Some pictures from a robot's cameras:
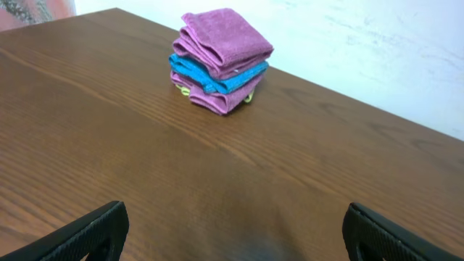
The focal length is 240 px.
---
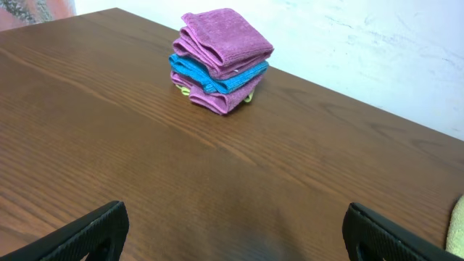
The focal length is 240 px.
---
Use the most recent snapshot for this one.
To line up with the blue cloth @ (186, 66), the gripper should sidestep left.
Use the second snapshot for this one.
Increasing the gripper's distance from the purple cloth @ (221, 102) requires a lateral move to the right.
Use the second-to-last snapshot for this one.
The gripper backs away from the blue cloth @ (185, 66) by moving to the right.
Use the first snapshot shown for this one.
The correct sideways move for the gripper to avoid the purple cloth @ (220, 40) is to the right.
